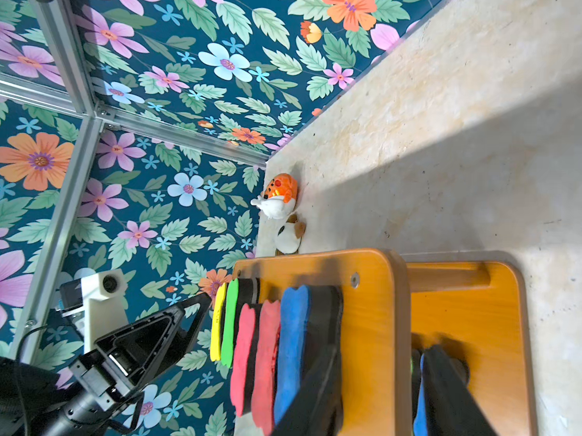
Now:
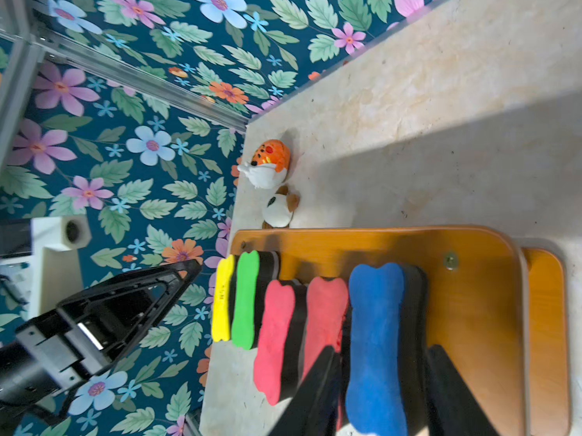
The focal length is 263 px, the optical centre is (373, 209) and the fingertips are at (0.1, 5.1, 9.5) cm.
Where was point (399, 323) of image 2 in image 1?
[304, 338]
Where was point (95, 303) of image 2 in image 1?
[120, 338]
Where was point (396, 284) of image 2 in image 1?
[304, 303]
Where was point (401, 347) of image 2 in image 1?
[307, 360]
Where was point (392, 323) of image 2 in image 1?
[300, 338]
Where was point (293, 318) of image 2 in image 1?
[253, 337]
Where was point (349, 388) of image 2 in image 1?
[276, 398]
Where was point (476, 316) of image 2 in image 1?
[371, 329]
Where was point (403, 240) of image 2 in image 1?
[327, 263]
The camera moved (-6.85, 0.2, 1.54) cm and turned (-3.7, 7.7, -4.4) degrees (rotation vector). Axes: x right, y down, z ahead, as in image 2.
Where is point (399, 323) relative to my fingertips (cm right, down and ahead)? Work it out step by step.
Match in image 1: (304, 338)
Lens distortion: small
With the camera's turn undone = (304, 338) rotated by (3.7, -7.7, 4.4) degrees = (258, 316)
Disparity in x = 258 − 399 = -141 px
Pixels from centre = 258 − 373 = -115 px
Depth = (focal length × move right − pixels from centre × move ahead) ÷ disparity = (263 × (-6.85) − (-115) × 1.54) ÷ (-141) = (-1801.55 − (-177.1)) ÷ (-141) = -1624.45 ÷ (-141) = 11.5 cm
Right of the camera ≈ 1.2 cm
Down from the camera ≈ 4.7 cm
Offset = (right, down, depth) − fingertips = (1.2, 4.7, 11.5) − (0.1, 5.1, 9.5) = (1.1, -0.4, 2.0) cm
If I closed now, would that point be between the fingertips? no
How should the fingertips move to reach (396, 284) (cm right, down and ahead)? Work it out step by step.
Match in image 1: (304, 303)
Lens distortion: small
With the camera's turn undone = (304, 303) rotated by (3.7, -7.7, 4.4) degrees = (260, 281)
Disparity in x = 260 − 396 = -136 px
Pixels from centre = 260 − 373 = -113 px
Depth = (focal length × move right − pixels from centre × move ahead) ÷ disparity = (263 × (-6.85) − (-113) × 1.54) ÷ (-136) = (-1801.55 − (-174.02)) ÷ (-136) = -1627.53 ÷ (-136) = 12.0 cm
Right of the camera ≈ 1.0 cm
Down from the camera ≈ 3.2 cm
Offset = (right, down, depth) − fingertips = (1.0, 3.2, 12.0) − (0.1, 5.1, 9.5) = (0.9, -1.9, 2.5) cm
If I closed now, would that point be between the fingertips? no
